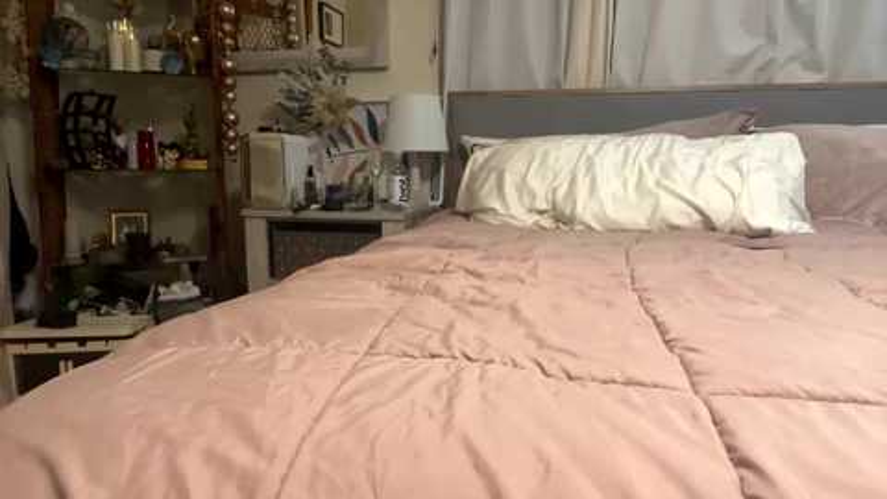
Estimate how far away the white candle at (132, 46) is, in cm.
241.6
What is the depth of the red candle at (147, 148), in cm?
248.2
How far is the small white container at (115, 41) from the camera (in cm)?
239.1
